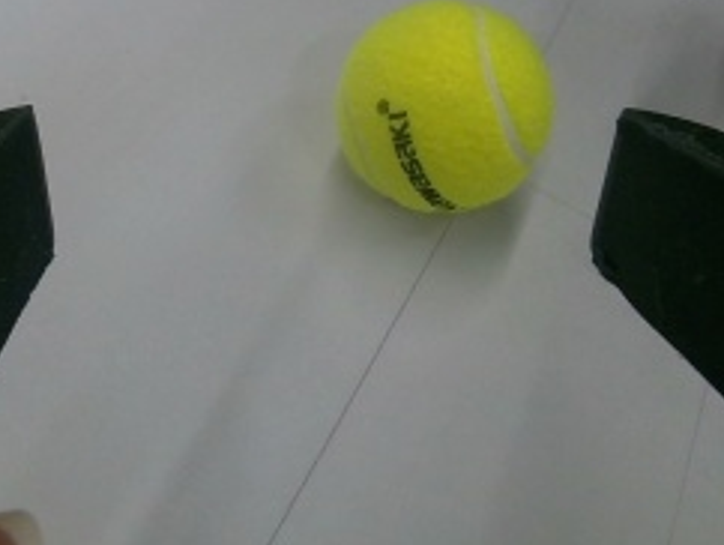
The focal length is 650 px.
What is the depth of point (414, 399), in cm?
18.8
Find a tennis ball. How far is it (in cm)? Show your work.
Pixel: (447, 97)
Endpoints: (339, 106), (551, 106)
Span in pixels = 551 - 339 = 212 px
True span ≈ 6.1 cm
Distance from the camera = focal length · true span / span in pixels = 650 · 6.1 / 212 = 18.7 cm
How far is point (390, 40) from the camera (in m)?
0.186
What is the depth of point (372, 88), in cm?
18.5
